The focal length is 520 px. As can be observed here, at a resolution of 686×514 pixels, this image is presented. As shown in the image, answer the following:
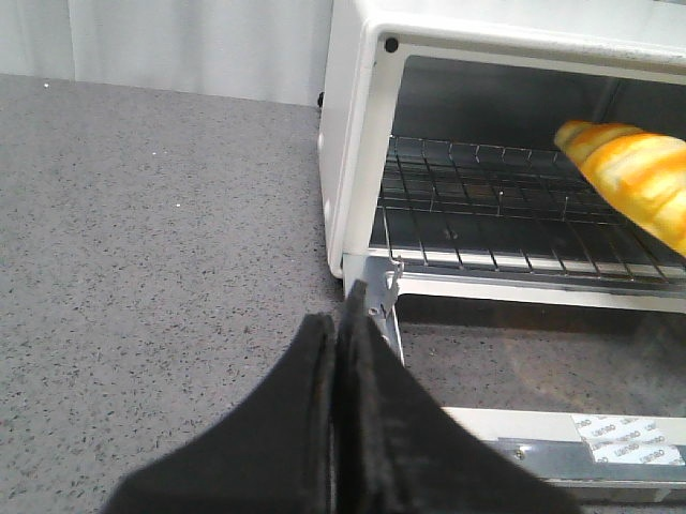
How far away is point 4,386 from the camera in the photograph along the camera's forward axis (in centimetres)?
30.1

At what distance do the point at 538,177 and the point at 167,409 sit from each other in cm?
41.7

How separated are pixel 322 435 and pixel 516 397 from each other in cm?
29.5

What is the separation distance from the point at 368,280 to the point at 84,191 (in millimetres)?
285

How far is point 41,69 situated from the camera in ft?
2.186

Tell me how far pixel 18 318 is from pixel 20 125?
306 millimetres

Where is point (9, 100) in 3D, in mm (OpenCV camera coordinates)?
(-384, -153, 608)

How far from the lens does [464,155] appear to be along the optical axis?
0.551m

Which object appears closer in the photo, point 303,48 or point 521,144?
point 521,144

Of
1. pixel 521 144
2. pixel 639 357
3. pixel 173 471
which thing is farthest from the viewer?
pixel 521 144

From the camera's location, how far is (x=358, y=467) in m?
0.075

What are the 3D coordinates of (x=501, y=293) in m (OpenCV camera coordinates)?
(0.110, 0.042, 0.368)

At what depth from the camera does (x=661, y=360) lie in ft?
1.270

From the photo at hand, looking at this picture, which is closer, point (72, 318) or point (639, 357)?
point (72, 318)

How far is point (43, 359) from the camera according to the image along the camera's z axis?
12.60 inches

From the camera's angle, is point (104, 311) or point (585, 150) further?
point (585, 150)

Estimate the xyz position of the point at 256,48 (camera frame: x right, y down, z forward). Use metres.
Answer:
(-0.111, -0.236, 0.674)

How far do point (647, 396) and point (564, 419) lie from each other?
10.6 centimetres

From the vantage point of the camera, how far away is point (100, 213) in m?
0.451

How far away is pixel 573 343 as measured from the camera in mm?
390

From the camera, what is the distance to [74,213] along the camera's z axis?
1.464 feet

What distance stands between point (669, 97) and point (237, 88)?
49.4 centimetres

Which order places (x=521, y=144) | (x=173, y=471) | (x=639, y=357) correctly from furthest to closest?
(x=521, y=144) → (x=639, y=357) → (x=173, y=471)
